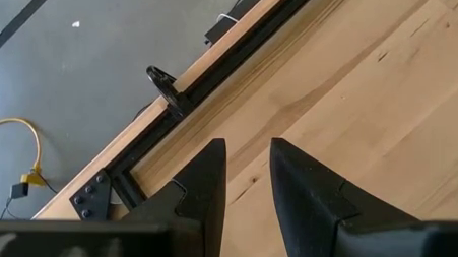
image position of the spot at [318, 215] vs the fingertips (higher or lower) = Lower
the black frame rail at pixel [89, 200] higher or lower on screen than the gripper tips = Lower
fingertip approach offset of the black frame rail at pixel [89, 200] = 239 mm
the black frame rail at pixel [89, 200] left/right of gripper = Left
